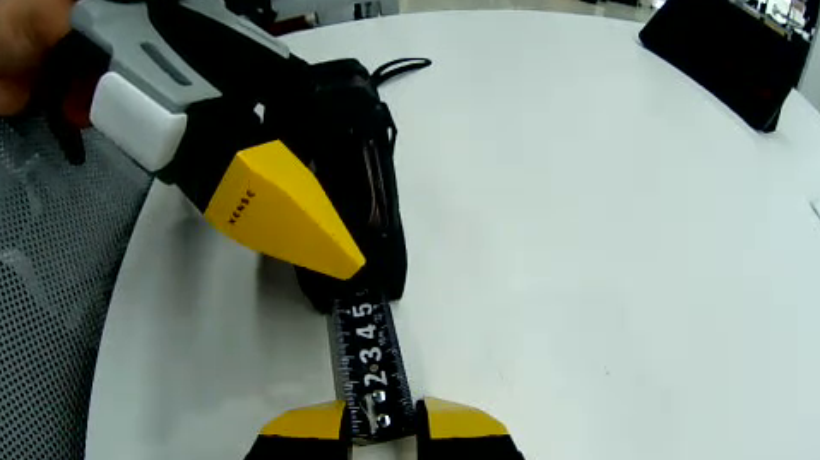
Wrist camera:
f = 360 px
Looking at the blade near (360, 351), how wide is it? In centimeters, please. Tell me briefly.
The real-world width of the blade near (360, 351) is close to 2.5 centimeters.

